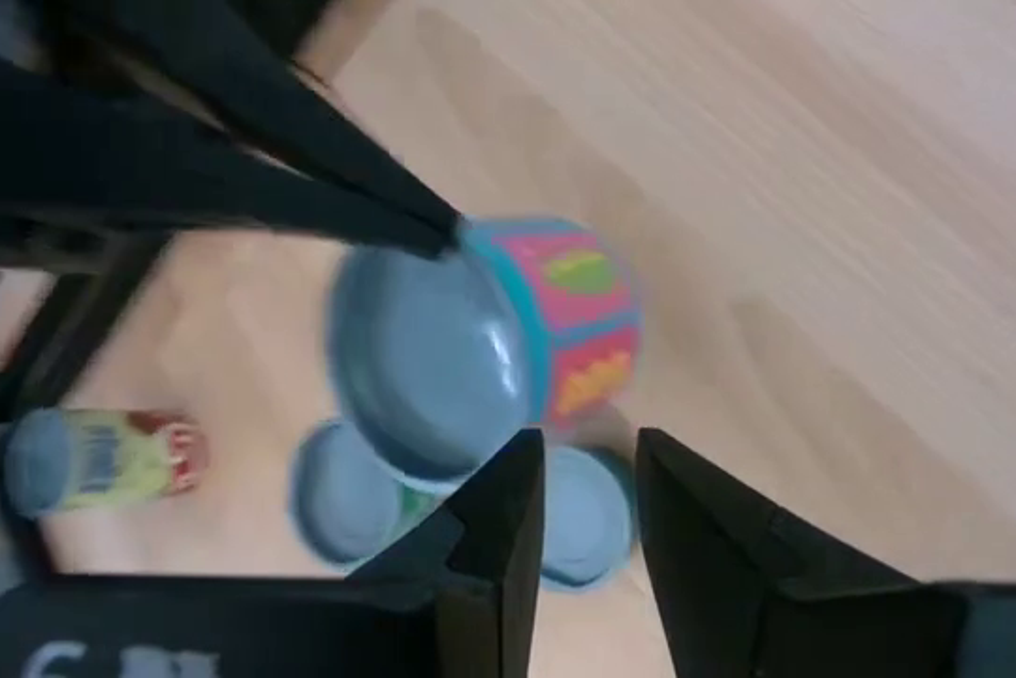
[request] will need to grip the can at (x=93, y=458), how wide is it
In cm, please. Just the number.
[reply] 5.9
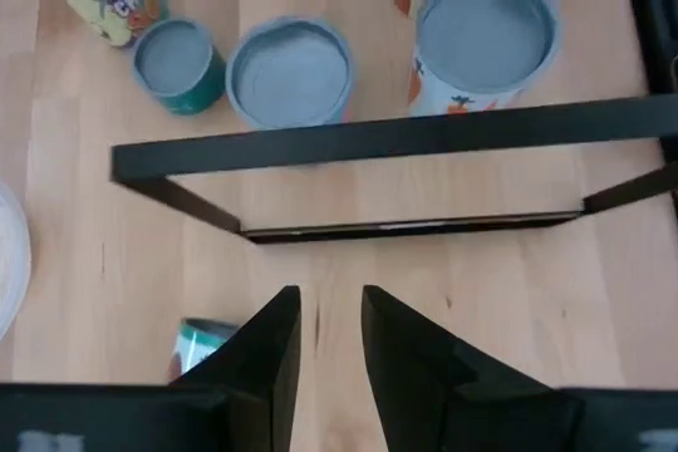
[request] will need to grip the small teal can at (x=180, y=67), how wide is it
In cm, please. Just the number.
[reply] 7.1
